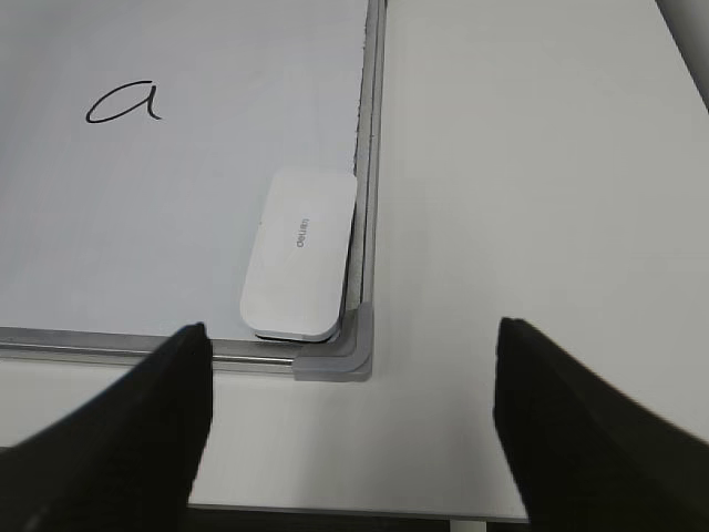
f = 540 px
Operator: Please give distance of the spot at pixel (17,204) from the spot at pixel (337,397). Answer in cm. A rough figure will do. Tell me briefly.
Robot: Estimated: 28 cm.
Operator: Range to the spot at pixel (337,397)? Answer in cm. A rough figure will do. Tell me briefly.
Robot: Looks like 32 cm.
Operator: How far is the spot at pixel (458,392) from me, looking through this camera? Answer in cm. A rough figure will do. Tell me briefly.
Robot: I'd say 32 cm.
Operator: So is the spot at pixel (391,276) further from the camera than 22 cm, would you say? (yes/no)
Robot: yes
